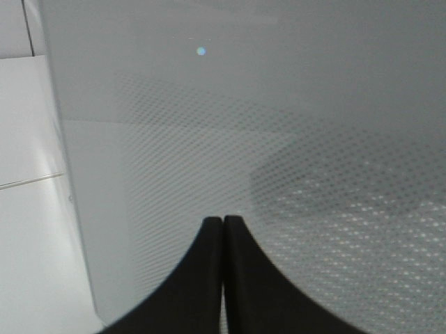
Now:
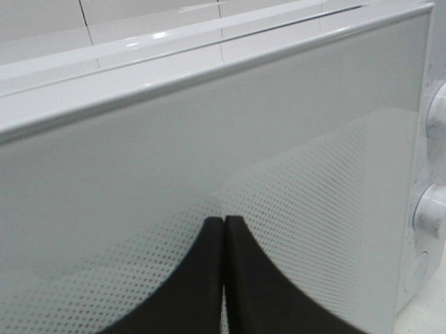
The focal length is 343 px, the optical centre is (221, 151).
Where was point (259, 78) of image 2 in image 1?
out of view
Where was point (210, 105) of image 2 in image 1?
out of view
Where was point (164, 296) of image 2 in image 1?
on the gripper
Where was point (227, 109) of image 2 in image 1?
out of view
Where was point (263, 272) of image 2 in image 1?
on the gripper
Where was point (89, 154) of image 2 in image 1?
out of view
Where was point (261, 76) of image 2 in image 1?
out of view
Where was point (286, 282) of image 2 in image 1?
on the gripper
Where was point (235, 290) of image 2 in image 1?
on the gripper
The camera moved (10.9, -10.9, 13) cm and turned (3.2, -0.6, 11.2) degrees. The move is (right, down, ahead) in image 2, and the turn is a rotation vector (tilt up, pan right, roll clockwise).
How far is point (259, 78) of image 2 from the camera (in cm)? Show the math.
In image 1: out of view, so can't triangulate
Depth ≈ 12.2 cm
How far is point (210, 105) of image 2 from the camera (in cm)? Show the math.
In image 1: out of view, so can't triangulate
Depth ≈ 11.4 cm
